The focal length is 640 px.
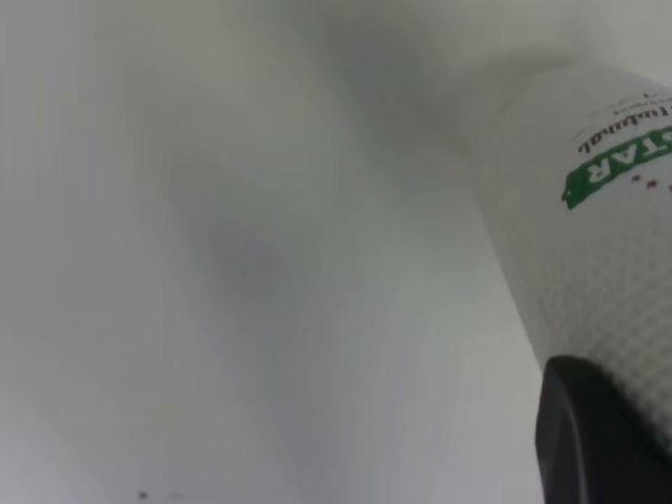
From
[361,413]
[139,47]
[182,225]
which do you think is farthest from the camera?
[361,413]

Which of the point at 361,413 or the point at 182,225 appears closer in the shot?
the point at 182,225

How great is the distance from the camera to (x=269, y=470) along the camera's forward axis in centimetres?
30.0

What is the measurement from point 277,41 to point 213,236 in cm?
8.2

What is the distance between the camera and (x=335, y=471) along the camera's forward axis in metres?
0.298

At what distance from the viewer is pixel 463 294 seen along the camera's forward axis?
0.267 metres

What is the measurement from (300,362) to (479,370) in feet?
0.253

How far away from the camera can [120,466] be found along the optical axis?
0.997 ft

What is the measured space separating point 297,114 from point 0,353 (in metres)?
0.172

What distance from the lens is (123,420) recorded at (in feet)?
0.972

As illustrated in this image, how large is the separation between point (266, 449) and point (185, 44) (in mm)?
178

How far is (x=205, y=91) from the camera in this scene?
0.249 m

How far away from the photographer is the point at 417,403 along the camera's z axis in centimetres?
28.4

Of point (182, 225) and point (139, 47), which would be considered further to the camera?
point (182, 225)

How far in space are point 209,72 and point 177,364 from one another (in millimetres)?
126

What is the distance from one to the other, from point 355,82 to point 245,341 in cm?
11.9

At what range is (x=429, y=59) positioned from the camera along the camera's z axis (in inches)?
9.38

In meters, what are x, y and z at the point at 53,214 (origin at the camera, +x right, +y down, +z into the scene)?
(-0.120, -0.019, 0.269)

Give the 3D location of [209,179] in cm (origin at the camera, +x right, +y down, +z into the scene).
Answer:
(-5.4, -3.3, 25.9)

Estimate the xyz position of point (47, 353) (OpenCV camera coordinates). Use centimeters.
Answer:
(-13.1, 4.2, 28.8)

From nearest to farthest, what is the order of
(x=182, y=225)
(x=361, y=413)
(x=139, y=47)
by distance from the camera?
1. (x=139, y=47)
2. (x=182, y=225)
3. (x=361, y=413)

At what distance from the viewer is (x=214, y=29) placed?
0.241 metres

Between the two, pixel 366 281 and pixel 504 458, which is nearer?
pixel 366 281
